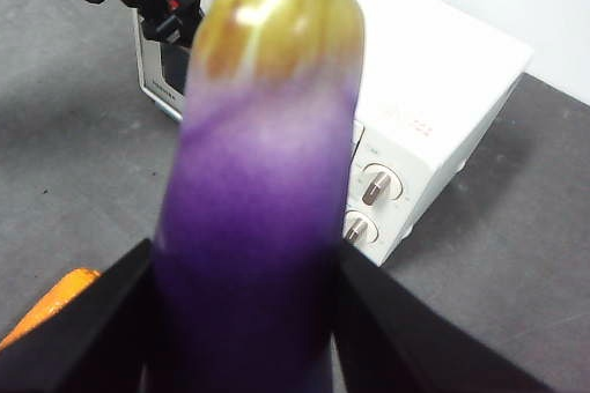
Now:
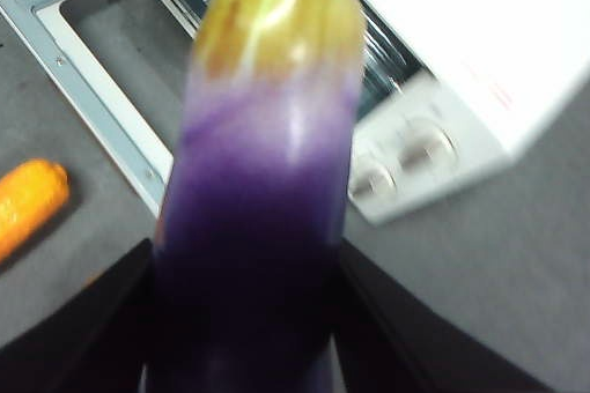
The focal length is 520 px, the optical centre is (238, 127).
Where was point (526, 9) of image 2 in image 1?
[434, 63]
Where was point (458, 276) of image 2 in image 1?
[481, 315]
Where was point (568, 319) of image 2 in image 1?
out of view
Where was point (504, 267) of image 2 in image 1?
[527, 299]
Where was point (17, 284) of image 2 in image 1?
hidden
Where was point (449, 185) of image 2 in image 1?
[412, 214]
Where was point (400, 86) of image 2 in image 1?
hidden
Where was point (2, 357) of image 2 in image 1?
on the gripper
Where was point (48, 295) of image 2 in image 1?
hidden
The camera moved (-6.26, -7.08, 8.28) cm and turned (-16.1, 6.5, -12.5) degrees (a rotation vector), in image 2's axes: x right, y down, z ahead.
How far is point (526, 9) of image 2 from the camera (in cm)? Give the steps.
Match in image 1: (434, 63)
Lens distortion: small
With the camera's turn undone = (434, 63) rotated by (16.1, -6.5, 12.5) degrees = (405, -48)
Shift in x = 405 − 526 = -121 px
Pixels from centre = 405 − 238 = 167 px
Depth = (focal length × move right − pixels from centre × move ahead) / shift = (520 × (-6.26) − 167 × 8.28) / (-121) = (-3255.2 − 1382.76) / (-121) = -4637.96 / (-121) = 38.3 cm
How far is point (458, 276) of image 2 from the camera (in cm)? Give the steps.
Match in image 1: (481, 315)
Lens distortion: small
With the camera's turn undone = (481, 315) rotated by (16.1, -6.5, 12.5) degrees = (373, 194)
Shift in x = 373 − 458 = -85 px
Pixels from centre = 373 − 238 = 135 px
Depth = (focal length × move right − pixels from centre × move ahead) / shift = (520 × (-6.26) − 135 × 8.28) / (-85) = (-3255.2 − 1117.8) / (-85) = -4373 / (-85) = 51.4 cm
